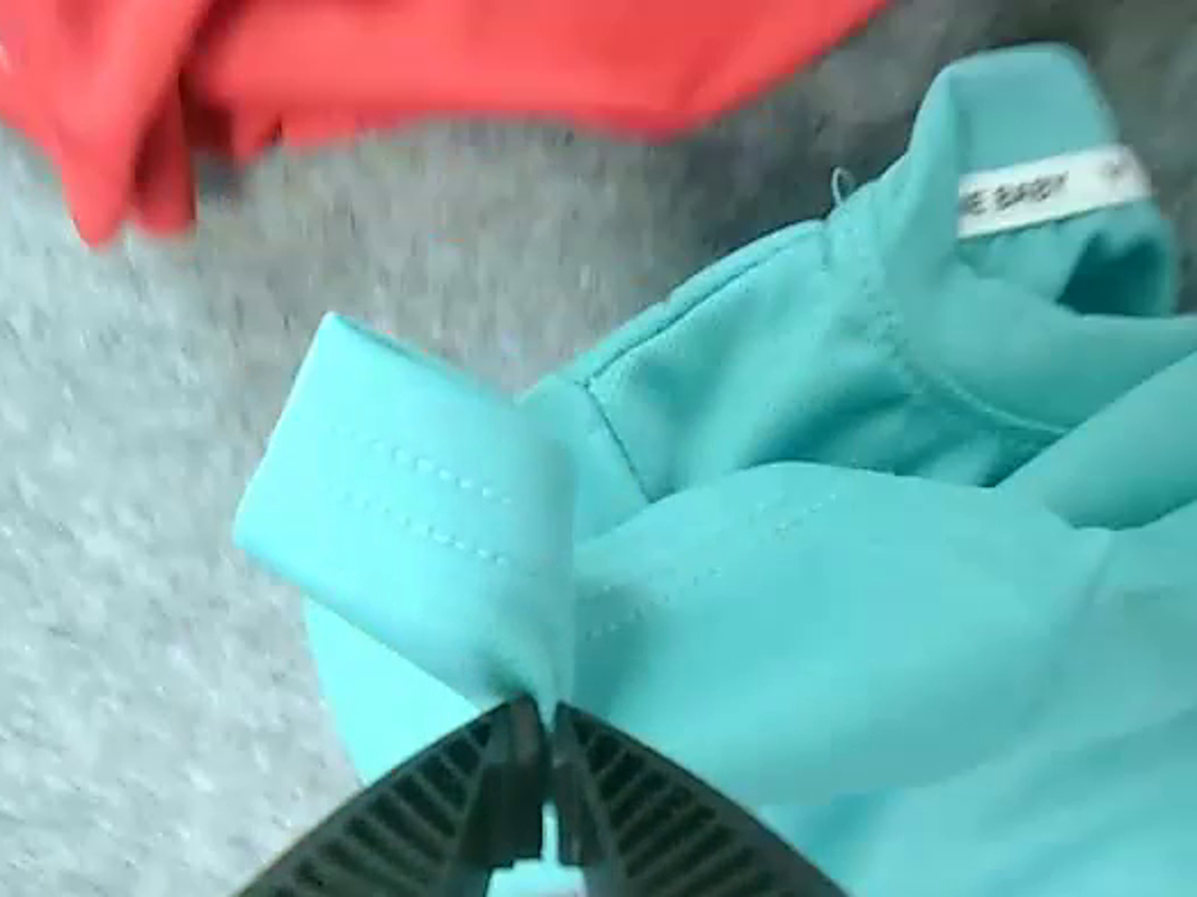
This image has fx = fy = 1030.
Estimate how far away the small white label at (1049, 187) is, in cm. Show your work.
Real span ≈ 1.1 cm
Edges: (1043, 158), (1056, 218)
Span in the image = sqrt((1056 - 1043)^2 + (218 - 158)^2) = 61 px
Distance = focal length * real span / span in the image = 1030 * 1.1 / 61 = 18.6 cm
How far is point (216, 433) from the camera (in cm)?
24.8
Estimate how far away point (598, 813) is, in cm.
10.9
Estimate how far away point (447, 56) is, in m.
0.189
